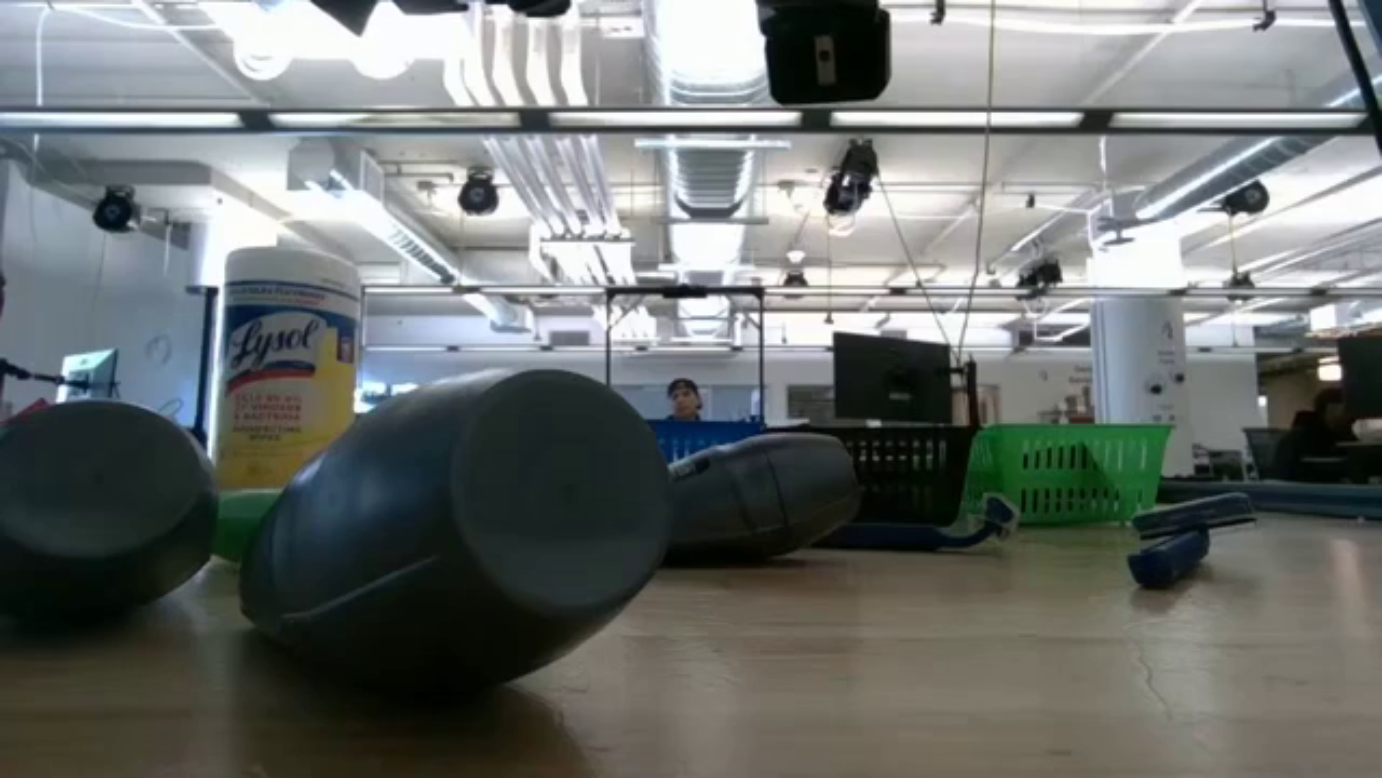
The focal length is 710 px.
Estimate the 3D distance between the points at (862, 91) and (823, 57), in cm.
2.7
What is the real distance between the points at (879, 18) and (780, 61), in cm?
5.5
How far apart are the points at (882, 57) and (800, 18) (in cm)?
4.4
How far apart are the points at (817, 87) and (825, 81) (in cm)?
0.7
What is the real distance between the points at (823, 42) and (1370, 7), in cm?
32.0
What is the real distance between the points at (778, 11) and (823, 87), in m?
0.044
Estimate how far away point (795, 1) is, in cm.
33.3
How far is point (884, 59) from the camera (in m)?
0.343
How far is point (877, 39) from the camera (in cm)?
33.9
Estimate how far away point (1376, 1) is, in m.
0.391
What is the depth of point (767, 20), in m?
0.344
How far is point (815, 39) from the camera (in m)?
0.355
